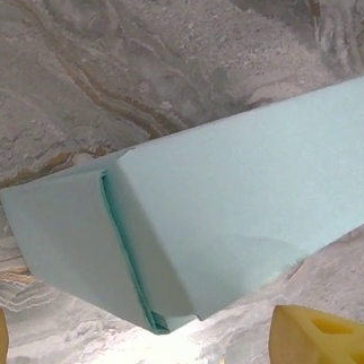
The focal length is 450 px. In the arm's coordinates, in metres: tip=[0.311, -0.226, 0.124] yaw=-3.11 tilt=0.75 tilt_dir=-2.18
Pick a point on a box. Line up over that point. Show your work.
Box: at (274, 189)
Where the gripper would land: (12, 278)
Offset right in the picture ~ 0.036 m
Offset up in the picture ~ 0.031 m
Picture right, in the arm's axes = (cos(yaw), sin(yaw)) = (cos(-3.11), sin(-3.11)) = (-1.000, -0.032)
Picture up, in the arm's axes = (-sin(yaw), cos(yaw)) = (0.032, -1.000)
Move = offset right * picture right + offset up * picture up = 0.036 * (-1.000, -0.032) + 0.031 * (0.032, -1.000) = (-0.035, -0.032) m
New position = tip + move = (0.311, -0.226) + (-0.035, -0.032) = (0.276, -0.258) m
Distance to move = sqrt((-0.035)**2 + (-0.032)**2) = 0.047 m
Lined up already (within 0.02 m)? 0.047 >= 0.02, so no
